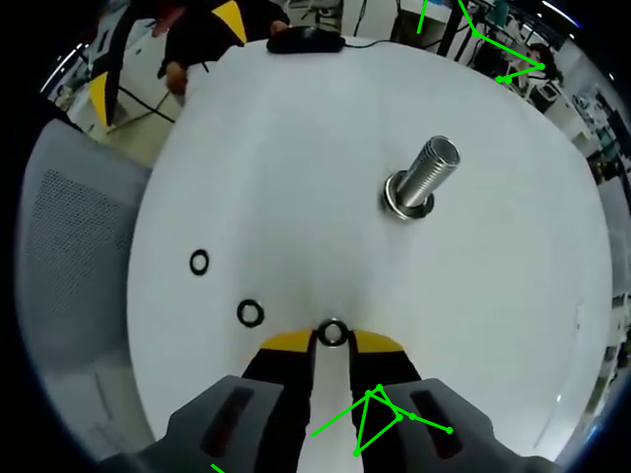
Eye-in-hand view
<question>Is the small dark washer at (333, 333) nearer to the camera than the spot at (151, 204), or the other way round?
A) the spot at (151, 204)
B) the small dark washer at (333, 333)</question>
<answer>B</answer>
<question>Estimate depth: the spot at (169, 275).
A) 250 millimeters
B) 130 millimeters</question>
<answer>B</answer>
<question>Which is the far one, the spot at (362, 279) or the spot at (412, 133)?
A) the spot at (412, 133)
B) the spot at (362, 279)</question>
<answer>A</answer>
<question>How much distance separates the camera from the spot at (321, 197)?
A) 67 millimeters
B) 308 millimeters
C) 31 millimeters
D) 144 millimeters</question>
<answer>D</answer>
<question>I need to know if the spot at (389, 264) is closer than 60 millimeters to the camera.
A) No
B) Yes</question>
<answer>A</answer>
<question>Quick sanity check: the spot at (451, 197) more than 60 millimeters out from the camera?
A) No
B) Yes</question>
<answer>B</answer>
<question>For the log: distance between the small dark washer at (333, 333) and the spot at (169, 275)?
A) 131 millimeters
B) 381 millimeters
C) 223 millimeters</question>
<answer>A</answer>
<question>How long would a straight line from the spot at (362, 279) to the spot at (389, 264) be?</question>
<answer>21 millimeters</answer>
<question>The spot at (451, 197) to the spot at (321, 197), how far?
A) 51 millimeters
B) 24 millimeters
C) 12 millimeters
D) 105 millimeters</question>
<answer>D</answer>
